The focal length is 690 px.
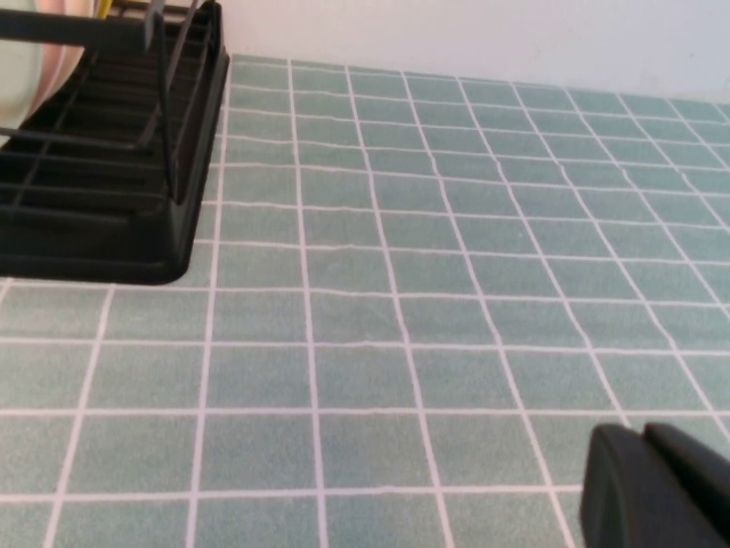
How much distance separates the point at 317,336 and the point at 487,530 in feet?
0.370

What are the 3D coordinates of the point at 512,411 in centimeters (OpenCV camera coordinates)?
(7.0, 5.8, 30.7)

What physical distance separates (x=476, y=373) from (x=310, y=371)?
77 mm

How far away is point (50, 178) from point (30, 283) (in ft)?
0.208

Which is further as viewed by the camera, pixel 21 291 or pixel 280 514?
pixel 21 291

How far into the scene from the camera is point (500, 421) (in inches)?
11.88

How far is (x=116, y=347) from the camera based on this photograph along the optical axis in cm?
29.7

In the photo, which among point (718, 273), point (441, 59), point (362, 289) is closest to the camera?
point (362, 289)

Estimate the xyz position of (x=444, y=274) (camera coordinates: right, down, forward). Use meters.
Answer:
(0.047, -0.004, 0.370)

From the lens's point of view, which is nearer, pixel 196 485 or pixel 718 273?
pixel 196 485

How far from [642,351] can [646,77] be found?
313 mm

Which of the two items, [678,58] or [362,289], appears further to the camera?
[678,58]

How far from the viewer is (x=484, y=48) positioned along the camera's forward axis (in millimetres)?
540

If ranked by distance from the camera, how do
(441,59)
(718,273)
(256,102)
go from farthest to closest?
(441,59)
(256,102)
(718,273)

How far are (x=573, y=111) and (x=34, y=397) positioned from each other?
0.438 m

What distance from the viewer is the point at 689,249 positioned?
426 millimetres

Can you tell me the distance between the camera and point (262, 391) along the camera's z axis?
0.292m

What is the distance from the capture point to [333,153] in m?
0.441

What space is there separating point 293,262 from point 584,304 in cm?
15.7

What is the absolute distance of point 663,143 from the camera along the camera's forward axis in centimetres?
52.6

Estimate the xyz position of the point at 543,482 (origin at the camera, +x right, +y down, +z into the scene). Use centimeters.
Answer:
(7.6, 8.2, 28.2)

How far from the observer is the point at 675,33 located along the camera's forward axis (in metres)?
0.548

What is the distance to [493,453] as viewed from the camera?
289 mm
